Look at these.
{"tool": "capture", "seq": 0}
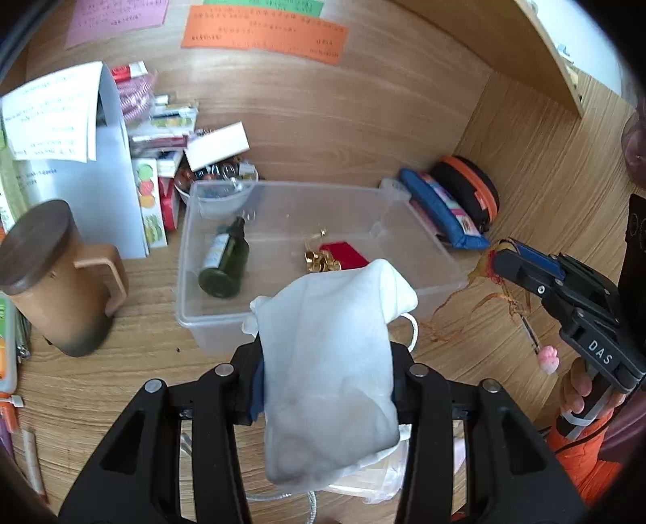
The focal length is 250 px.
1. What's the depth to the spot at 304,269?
Approx. 0.282 metres
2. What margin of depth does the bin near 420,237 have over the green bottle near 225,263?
Approx. 0.075 metres
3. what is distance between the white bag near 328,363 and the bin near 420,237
Approx. 0.245 metres
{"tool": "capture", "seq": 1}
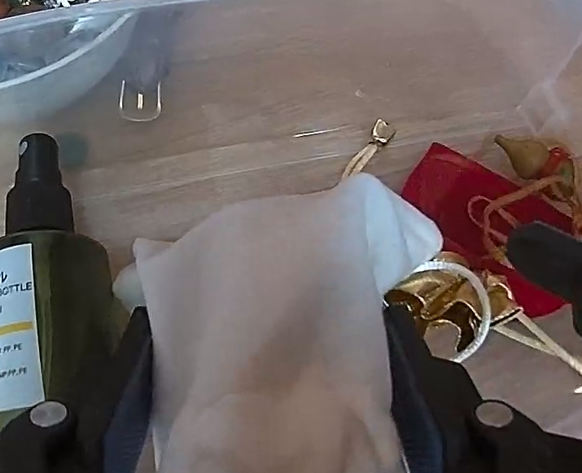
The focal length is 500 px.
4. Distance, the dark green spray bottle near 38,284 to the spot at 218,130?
Approx. 0.096 metres
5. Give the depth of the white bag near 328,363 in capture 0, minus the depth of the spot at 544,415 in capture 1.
-0.088 metres
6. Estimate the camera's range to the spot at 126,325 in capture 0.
Approx. 0.174 metres
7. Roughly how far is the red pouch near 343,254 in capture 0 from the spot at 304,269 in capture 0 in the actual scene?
Approx. 0.051 metres
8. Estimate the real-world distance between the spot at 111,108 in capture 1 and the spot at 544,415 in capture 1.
Approx. 0.191 metres
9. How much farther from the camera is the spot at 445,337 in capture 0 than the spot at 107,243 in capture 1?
0.104 metres
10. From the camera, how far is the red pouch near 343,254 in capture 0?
Approx. 0.298 metres
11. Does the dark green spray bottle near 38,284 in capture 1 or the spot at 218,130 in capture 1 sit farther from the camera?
The spot at 218,130 in capture 1
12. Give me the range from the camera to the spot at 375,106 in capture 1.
Approx. 0.195 metres
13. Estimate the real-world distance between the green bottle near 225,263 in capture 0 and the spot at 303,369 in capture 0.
Approx. 0.158 metres
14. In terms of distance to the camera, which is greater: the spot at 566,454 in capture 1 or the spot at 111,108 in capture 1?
The spot at 111,108 in capture 1
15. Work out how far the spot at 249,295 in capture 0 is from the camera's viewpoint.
Approx. 0.239 metres
